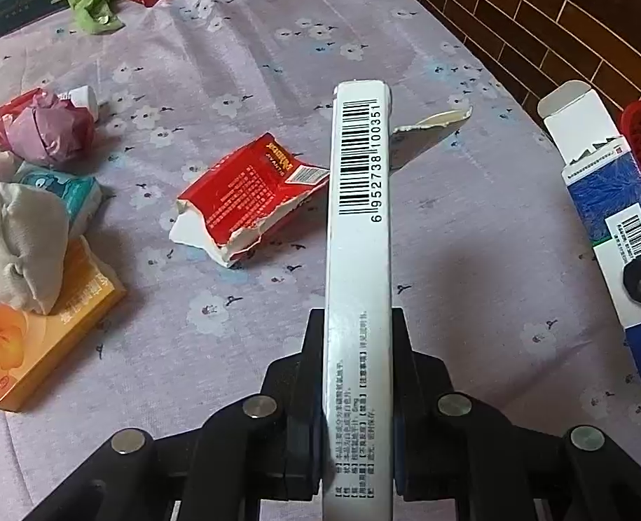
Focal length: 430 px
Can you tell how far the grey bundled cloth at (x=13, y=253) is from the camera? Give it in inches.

6.4 in.

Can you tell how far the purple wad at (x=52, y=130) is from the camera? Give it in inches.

9.1 in.

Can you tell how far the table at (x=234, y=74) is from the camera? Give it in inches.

12.7 in.

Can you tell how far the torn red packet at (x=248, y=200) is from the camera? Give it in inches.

10.0 in.

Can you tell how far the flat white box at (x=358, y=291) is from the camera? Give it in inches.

3.5 in.

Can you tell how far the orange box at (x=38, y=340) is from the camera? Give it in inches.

7.3 in.

